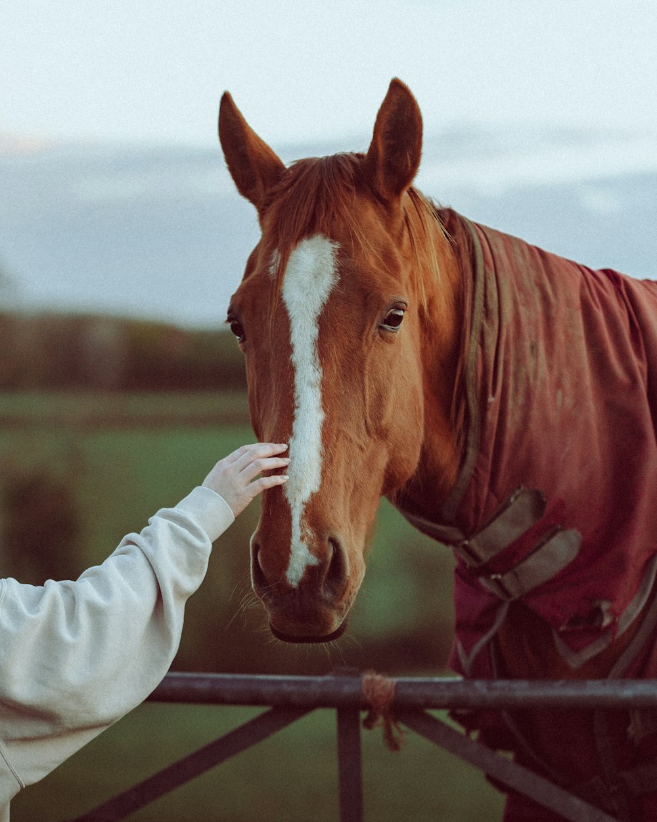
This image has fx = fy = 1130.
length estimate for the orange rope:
0.11m
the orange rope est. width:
0.04m
